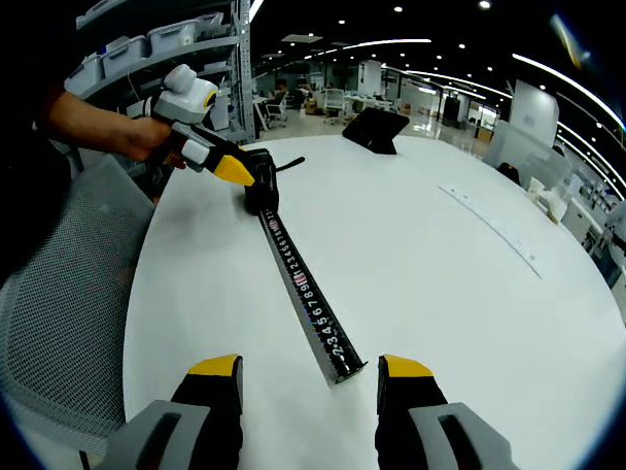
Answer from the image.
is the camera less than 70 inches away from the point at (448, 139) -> No
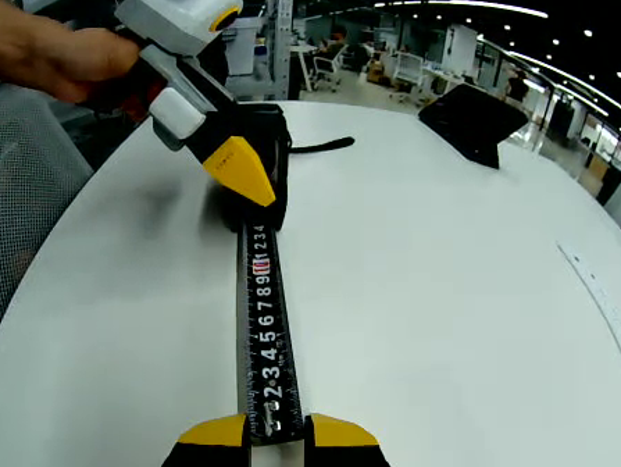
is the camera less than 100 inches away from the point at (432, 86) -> No
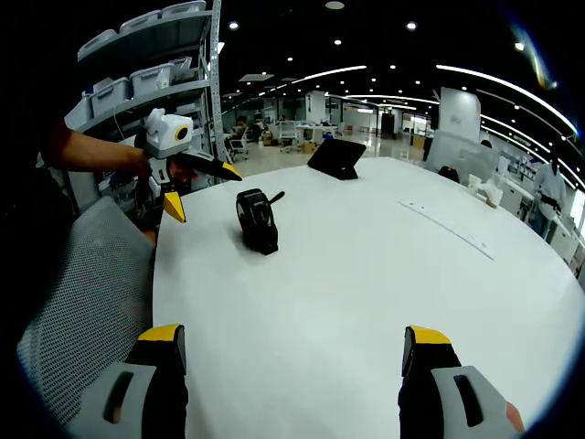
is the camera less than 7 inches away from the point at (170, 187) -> No
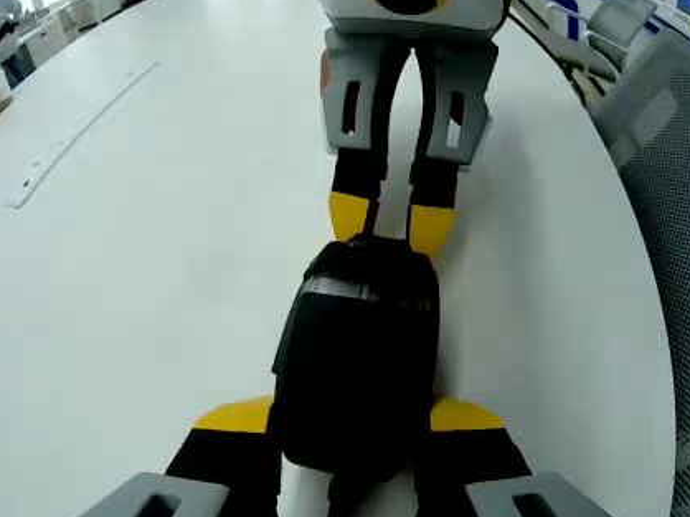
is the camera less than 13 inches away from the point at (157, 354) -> Yes
